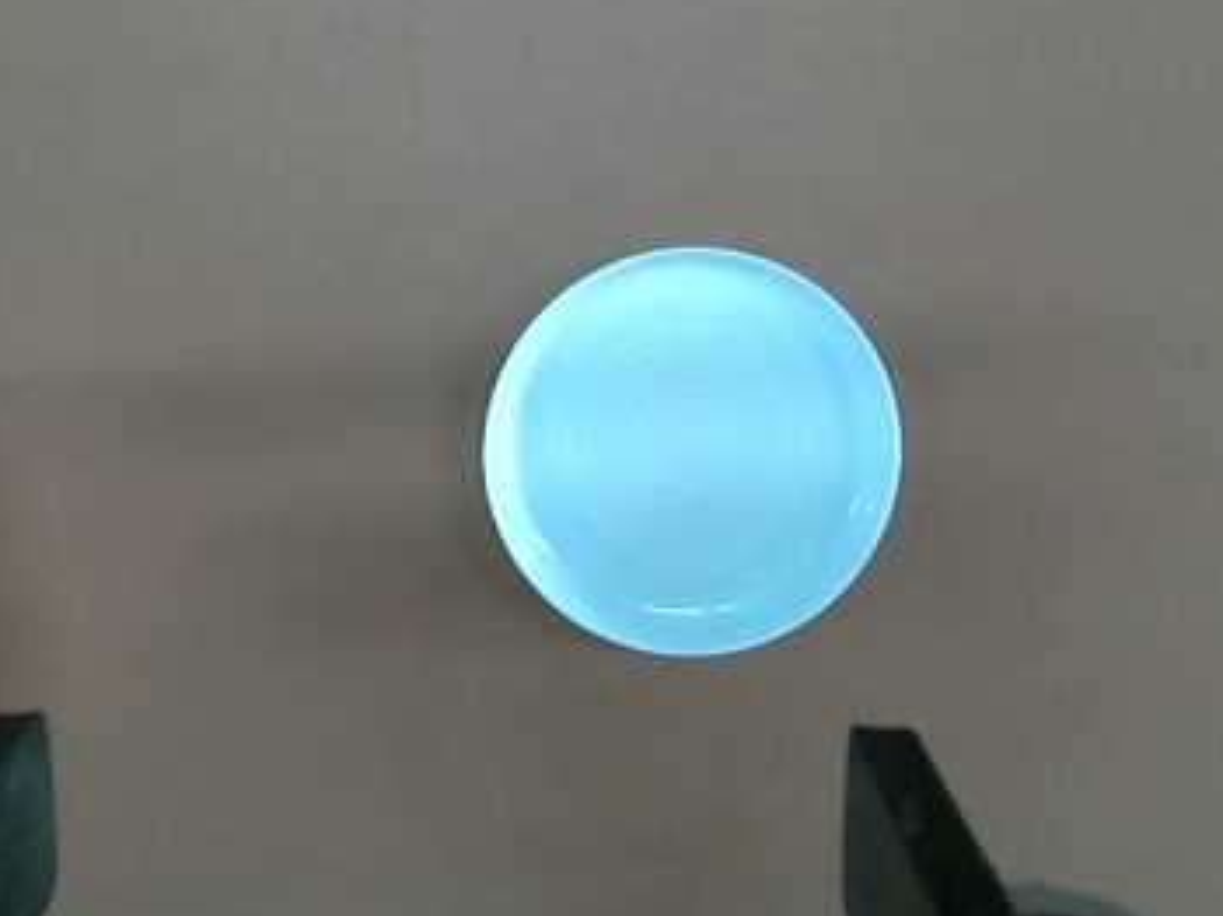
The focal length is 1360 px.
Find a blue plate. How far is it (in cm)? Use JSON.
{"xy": [693, 417], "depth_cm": 60.8}
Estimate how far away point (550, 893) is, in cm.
63.4
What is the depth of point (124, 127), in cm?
60.2
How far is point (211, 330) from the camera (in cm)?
61.0
